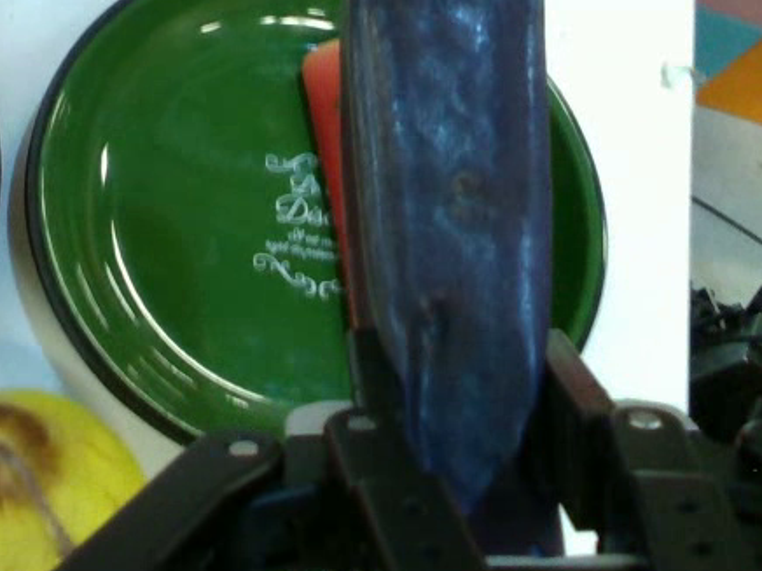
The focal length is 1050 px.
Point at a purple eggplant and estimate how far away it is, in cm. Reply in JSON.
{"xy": [443, 138], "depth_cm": 16.3}
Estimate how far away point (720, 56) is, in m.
1.073
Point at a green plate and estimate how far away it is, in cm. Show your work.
Pixel: (179, 276)
Opposite edges: (26, 198), (320, 191)
Size in the image = sqrt((320 - 26)^2 + (198 - 191)^2) = 294 px
Actual size: about 11.7 cm
Depth = focal length * actual size / size in the image = 1050 * 11.7 / 294 = 41.8 cm
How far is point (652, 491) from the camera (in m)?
0.114
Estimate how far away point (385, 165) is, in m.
0.164
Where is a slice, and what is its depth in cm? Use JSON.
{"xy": [322, 138], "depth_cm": 42.3}
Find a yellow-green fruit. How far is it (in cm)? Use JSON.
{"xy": [14, 502], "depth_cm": 28.3}
